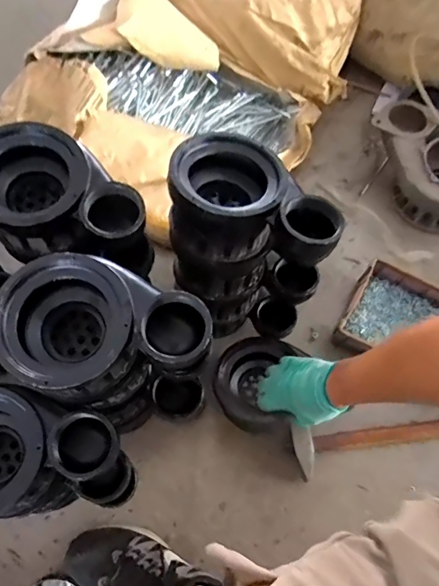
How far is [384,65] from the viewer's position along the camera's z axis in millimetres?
1095

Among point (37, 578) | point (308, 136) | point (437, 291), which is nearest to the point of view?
point (37, 578)

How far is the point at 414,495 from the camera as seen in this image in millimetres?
719

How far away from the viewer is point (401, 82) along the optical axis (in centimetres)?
109.3

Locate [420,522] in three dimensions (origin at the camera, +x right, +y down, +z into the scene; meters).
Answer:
(0.151, 0.173, 0.321)

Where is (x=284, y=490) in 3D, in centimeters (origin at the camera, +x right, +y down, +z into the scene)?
(10.9, 33.4, 71.4)

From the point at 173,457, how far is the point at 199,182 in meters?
0.46

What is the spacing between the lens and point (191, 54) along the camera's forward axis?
3.257 feet

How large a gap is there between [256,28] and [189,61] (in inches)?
5.94

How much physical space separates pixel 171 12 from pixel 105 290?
74.8 cm

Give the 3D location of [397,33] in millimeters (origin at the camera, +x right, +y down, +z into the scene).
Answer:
(380, -548, 1029)

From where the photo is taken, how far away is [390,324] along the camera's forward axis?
84.9 centimetres

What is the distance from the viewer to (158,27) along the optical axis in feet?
3.11

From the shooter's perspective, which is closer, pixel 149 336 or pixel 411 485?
pixel 149 336

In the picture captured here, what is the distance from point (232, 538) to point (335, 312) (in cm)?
46.0

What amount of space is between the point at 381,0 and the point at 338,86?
0.615ft

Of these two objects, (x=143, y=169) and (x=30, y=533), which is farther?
(x=143, y=169)

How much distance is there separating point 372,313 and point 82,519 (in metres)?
0.64

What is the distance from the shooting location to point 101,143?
887 millimetres

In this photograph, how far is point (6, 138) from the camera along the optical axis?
0.54 m

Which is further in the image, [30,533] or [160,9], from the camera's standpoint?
[160,9]

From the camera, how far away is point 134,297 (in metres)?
0.47

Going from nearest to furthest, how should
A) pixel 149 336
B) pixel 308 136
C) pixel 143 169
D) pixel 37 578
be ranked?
pixel 149 336 → pixel 37 578 → pixel 143 169 → pixel 308 136
